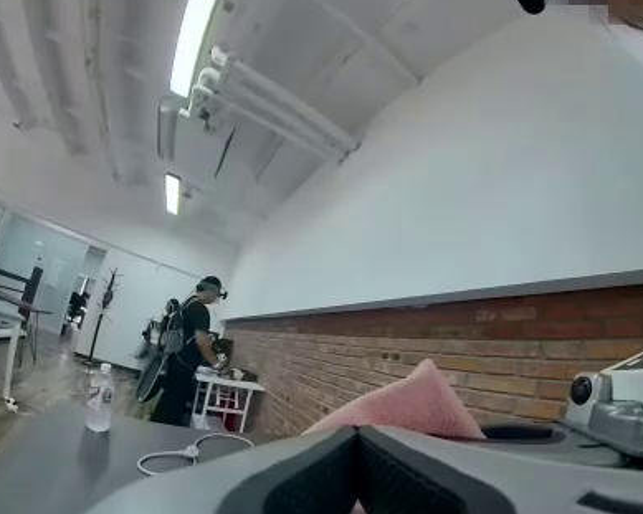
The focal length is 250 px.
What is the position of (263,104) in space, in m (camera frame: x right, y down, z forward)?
(-0.476, -1.236, 1.926)

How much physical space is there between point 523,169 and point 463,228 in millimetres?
313

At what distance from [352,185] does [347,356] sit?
123.8 cm

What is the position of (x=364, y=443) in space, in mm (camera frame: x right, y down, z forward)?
(17, 77, 84)

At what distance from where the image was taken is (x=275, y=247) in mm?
3076

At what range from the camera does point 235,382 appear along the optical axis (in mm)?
2077

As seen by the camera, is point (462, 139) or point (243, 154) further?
point (243, 154)

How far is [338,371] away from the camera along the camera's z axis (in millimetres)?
1347

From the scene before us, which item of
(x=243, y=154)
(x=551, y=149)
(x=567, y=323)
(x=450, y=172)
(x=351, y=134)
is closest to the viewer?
(x=567, y=323)

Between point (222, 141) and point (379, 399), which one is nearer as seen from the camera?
point (379, 399)

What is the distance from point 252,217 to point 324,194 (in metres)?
2.430

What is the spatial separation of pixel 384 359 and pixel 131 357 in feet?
17.086

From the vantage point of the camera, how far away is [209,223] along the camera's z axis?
533.4cm

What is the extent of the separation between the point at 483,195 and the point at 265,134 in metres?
2.549

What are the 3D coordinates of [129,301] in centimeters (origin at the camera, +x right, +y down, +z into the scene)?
(-385.2, 74.2, 436.9)

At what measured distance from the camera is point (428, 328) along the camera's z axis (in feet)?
3.133

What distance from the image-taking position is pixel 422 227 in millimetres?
1059

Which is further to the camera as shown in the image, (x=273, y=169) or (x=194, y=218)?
(x=194, y=218)

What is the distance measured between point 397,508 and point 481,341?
88.9 centimetres

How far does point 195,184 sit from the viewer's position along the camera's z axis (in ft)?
11.538

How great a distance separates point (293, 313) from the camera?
6.463 ft

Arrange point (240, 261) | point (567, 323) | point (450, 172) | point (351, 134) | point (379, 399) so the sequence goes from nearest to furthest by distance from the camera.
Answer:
point (379, 399), point (567, 323), point (450, 172), point (351, 134), point (240, 261)

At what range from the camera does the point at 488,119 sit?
0.972m
